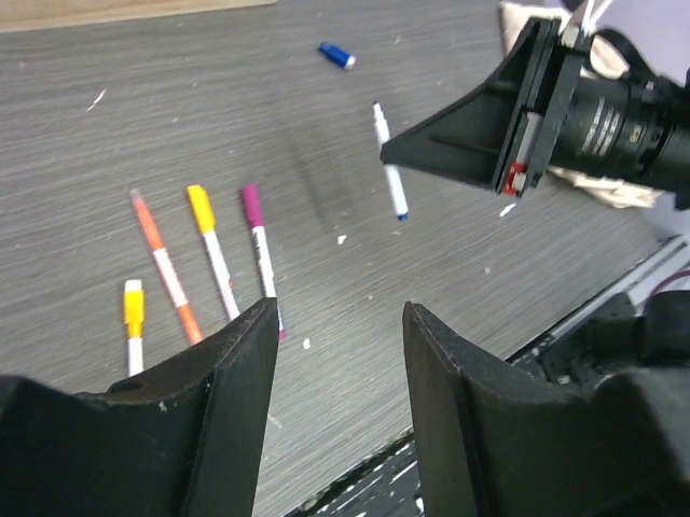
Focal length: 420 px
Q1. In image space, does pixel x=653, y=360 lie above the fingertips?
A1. No.

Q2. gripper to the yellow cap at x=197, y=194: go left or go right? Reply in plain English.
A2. The yellow cap at x=197, y=194 lies to the gripper's left.

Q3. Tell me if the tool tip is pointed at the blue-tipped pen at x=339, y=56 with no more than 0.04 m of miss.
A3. No

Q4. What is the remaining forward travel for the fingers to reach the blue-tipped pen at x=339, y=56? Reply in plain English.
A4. The fingertips would draw even with the blue-tipped pen at x=339, y=56 after a forward move of 0.373 m.

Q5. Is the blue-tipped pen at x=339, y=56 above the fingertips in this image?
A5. Yes.

